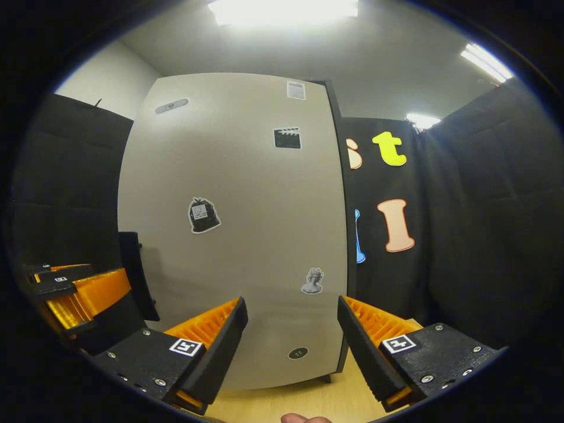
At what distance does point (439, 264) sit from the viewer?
2.159ft

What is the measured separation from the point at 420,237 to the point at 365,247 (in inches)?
12.64

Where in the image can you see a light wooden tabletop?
(319, 399)

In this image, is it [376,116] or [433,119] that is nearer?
[433,119]

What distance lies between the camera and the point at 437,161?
0.755 m

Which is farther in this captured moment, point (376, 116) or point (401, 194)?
point (376, 116)

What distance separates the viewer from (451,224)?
0.642m

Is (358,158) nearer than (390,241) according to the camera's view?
No

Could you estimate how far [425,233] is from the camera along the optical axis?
0.754 meters

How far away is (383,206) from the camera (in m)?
0.855

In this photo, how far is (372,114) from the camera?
1070mm

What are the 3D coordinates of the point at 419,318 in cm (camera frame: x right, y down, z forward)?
(74.2, 65.5, 64.6)

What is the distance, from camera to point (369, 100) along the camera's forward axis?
108.0 cm

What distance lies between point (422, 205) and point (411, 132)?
24.46 inches

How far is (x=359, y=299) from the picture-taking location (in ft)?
2.444

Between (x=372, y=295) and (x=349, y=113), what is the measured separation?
1.313 metres

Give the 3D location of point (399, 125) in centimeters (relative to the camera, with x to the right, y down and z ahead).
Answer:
(81.5, -69.6, 99.4)

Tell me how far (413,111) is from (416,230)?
3.442ft
